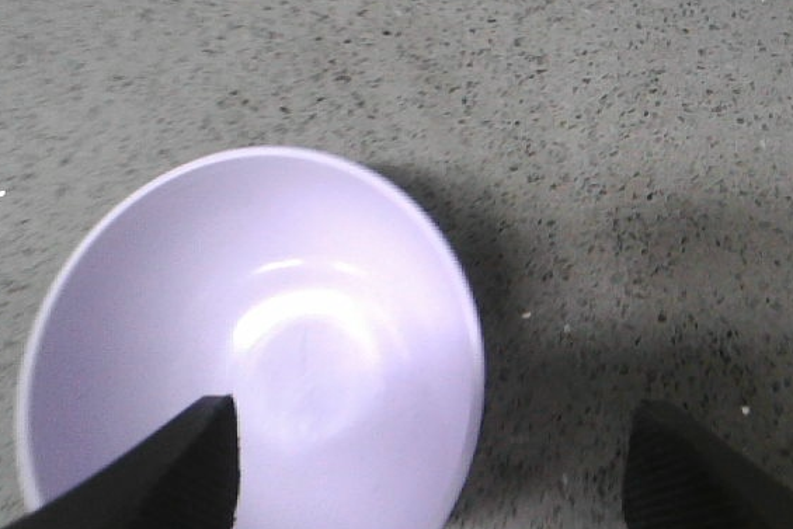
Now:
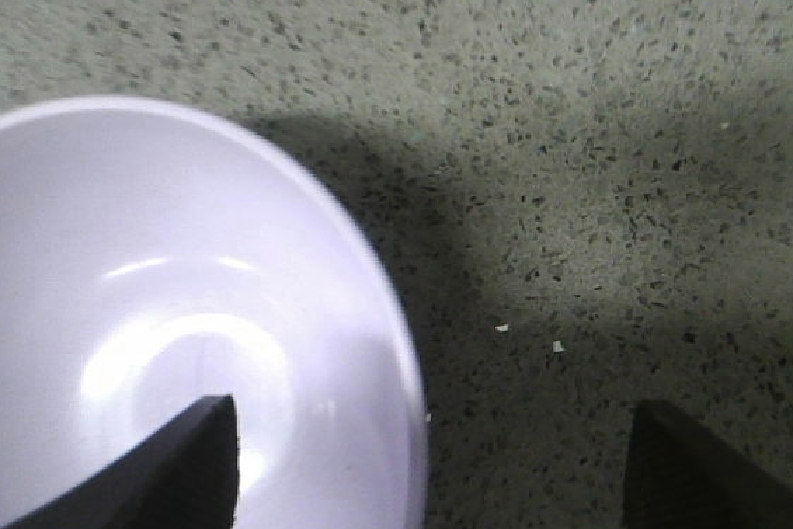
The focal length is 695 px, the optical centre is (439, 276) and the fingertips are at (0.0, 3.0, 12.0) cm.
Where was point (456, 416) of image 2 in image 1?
[494, 380]
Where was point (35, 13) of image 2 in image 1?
[178, 93]
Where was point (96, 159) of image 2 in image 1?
[246, 191]
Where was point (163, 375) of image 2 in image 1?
[280, 343]
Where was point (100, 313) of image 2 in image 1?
[238, 300]
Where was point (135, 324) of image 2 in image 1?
[263, 308]
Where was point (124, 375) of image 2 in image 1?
[251, 343]
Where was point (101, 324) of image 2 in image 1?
[238, 308]
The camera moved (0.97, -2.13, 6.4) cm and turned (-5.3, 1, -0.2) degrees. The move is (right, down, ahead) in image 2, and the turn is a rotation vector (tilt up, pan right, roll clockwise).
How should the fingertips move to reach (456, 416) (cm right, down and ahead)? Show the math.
Match in image 1: (494, 380)
Lens distortion: small
With the camera's turn undone = (494, 380) rotated by (5.3, -1, 0.2) degrees = (481, 315)
Parallax in y = 315 - 416 = -101 px
Pixels from centre = 315 - 276 = 39 px
Depth = (focal length * move down - pixels from centre * move ahead) / parallax = (695 * (-2.13) - 39 * 6.4) / (-101) = (-1480.35 - 249.6) / (-101) = -1729.95 / (-101) = 17.1 cm
Right of the camera = (x - centre x) * depth / focal length = (456 - 439) * 17.1 / 695 = 0.4 cm
Down from the camera = (y - centre y) * depth / focal length = (416 - 276) * 17.1 / 695 = 3.4 cm
Offset = (right, down, depth) - fingertips = (0.4, 3.4, 17.1) - (0.0, 3.0, 12.0) = (0.4, 0.4, 5.1) cm
Between the fingers? no
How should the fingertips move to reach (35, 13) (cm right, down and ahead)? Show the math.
Match in image 1: (178, 93)
Lens distortion: small
With the camera's turn undone = (178, 93) rotated by (5.3, -1, 0.2) degrees = (157, 20)
Parallax in x = 157 - 35 = 122 px
Pixels from centre = 157 - 439 = -282 px
Depth = (focal length * move right - pixels from centre * move ahead) / parallax = (695 * 0.97 - (-282) * 6.4) / 122 = (674.15 - (-1804.8)) / 122 = 2478.95 / 122 = 20.3 cm
Right of the camera = (x - centre x) * depth / focal length = (35 - 439) * 20.3 / 695 = -11.8 cm
Down from the camera = (y - centre y) * depth / focal length = (13 - 276) * 20.3 / 695 = -7.7 cm
Offset = (right, down, depth) - fingertips = (-11.8, -7.7, 20.3) - (0.0, 3.0, 12.0) = (-11.8, -10.7, 8.3) cm
Between the fingers? no
